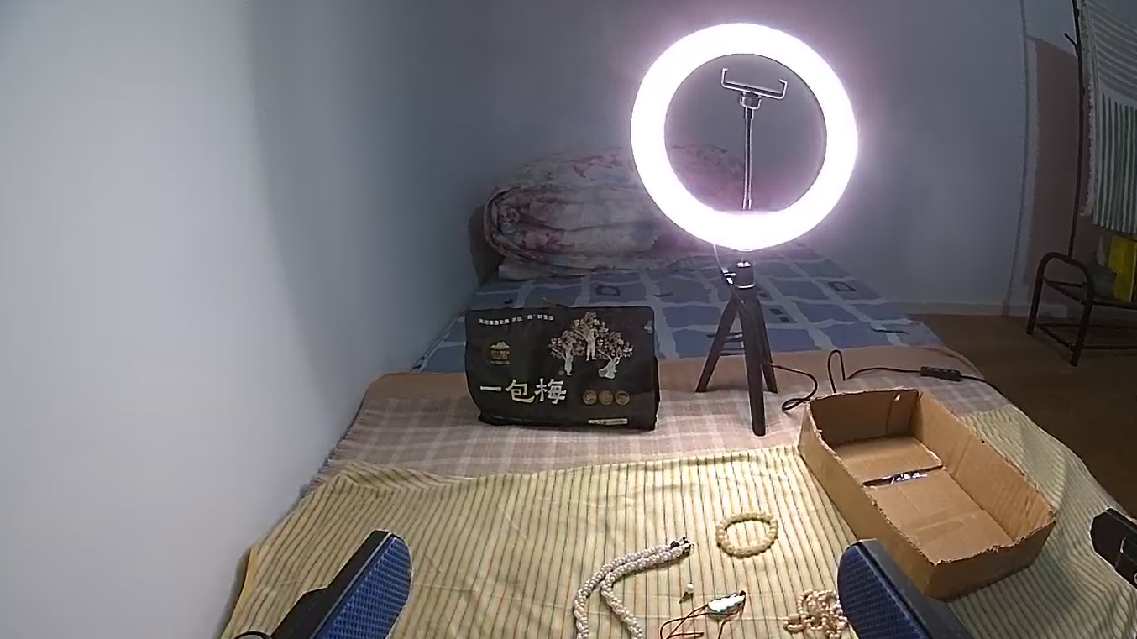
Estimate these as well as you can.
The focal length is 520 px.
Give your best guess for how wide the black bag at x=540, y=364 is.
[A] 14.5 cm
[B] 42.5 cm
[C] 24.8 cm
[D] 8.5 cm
[A]
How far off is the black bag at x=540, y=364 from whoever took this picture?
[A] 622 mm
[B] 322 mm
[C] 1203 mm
[A]
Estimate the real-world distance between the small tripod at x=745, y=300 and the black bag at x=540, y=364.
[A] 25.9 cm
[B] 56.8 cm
[A]
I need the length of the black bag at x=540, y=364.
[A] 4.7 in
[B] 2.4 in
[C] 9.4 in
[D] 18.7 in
[C]
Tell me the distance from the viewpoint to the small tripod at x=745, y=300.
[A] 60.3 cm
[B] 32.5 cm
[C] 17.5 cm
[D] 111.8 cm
[A]
